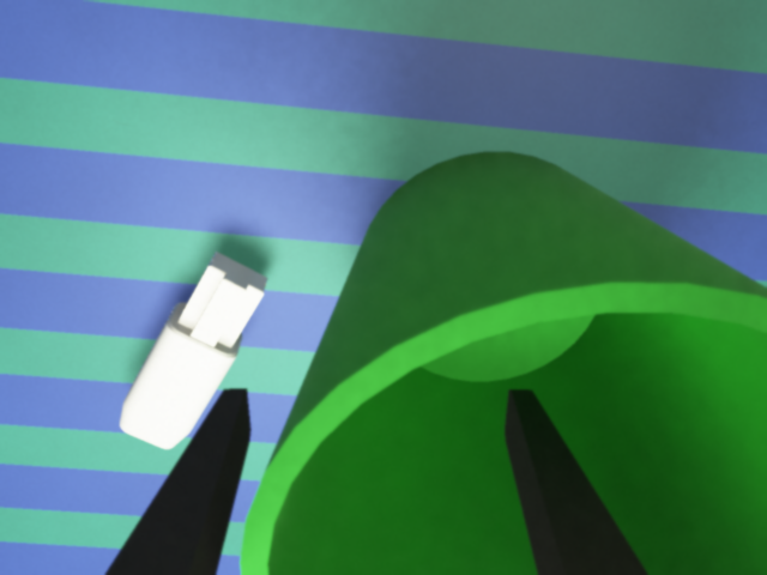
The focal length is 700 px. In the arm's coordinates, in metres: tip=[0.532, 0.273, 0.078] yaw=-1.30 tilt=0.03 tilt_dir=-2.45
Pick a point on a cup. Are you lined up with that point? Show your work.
Cup: pixel (596, 377)
Spot straight below the gripper: (376, 268)
Offset right in the picture ≈ 0.044 m
Offset up in the picture ≈ -0.018 m
Picture right, in the arm's axes = (cos(yaw), sin(yaw)) = (cos(-1.30), sin(-1.30)) = (0.267, -0.964)
Picture up, in the arm's axes = (-sin(yaw), cos(yaw)) = (0.964, 0.267)
Move = offset right × picture right + offset up × picture up = 0.044 × (0.267, -0.964) + (-0.018) × (0.964, 0.267) = (-0.006, -0.047) m
New position = tip + move = (0.532, 0.273) + (-0.006, -0.047) = (0.526, 0.226) m
Length of the move = √((-0.006)² + (-0.047)²) = 0.047 m
Lined up (within 0.02 m)? 0.047 ≥ 0.02, so no
